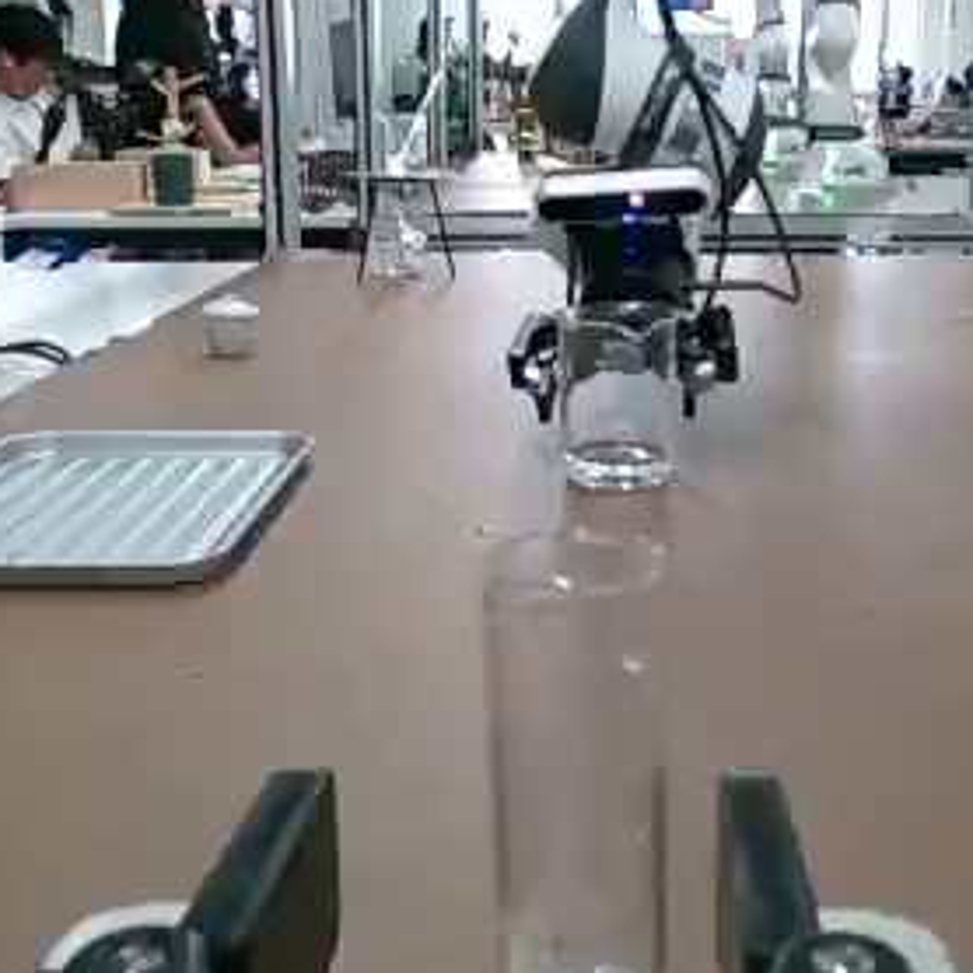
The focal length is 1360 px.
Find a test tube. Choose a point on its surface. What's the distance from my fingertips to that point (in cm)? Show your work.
Where the fingertips would meet: at (529, 834), depth ≈ 15.6 cm
Test tube: at (579, 869), depth ≈ 12.5 cm
Forward = object depth - fingertip depth = 12.5 - 15.6 = -3.1 cm
Right of the fingertips ≈ 0.6 cm
Down from the fingertips ≈ -0.7 cm
Distance = √(forward² + right² + down²) = √((-3.1)² + 0.6² + (-0.7)²) = 3.2 cm
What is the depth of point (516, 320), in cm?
136.8
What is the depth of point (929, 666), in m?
0.545
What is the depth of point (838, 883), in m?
0.396
